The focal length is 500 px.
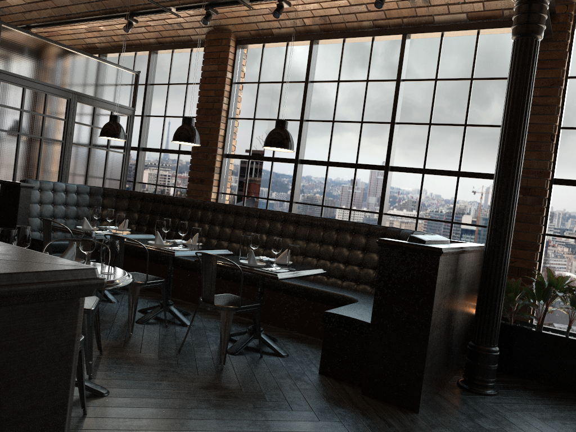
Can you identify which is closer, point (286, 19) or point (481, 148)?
point (481, 148)

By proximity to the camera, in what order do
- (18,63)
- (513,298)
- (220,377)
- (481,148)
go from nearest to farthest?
1. (220,377)
2. (513,298)
3. (481,148)
4. (18,63)

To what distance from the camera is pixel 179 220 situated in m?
6.74

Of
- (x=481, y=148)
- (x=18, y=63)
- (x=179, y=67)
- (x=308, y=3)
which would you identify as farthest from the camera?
(x=179, y=67)

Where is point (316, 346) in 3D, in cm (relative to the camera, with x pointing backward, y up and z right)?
(-476, -124, 28)

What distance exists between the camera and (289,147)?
435 centimetres

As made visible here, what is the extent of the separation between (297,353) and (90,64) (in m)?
5.26

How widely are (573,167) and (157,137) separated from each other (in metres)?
5.73

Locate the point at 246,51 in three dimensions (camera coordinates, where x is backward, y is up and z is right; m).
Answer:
(-7.04, 2.32, -0.59)

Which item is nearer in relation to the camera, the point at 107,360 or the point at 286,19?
the point at 107,360

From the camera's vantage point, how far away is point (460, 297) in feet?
13.8

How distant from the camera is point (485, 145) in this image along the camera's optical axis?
5351mm

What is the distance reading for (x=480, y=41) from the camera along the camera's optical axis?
5.42 metres

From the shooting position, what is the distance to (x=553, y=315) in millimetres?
4960

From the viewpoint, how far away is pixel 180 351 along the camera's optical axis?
4.11 metres

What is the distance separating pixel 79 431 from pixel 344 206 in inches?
164

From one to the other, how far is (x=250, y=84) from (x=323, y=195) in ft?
6.51

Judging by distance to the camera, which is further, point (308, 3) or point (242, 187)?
point (242, 187)

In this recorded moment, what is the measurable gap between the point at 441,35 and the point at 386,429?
4.35 meters

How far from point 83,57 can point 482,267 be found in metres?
6.02

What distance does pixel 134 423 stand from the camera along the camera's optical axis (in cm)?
277

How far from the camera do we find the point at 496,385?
4.28m

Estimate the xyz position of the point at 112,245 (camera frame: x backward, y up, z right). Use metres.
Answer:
(-3.00, -0.18, -1.05)
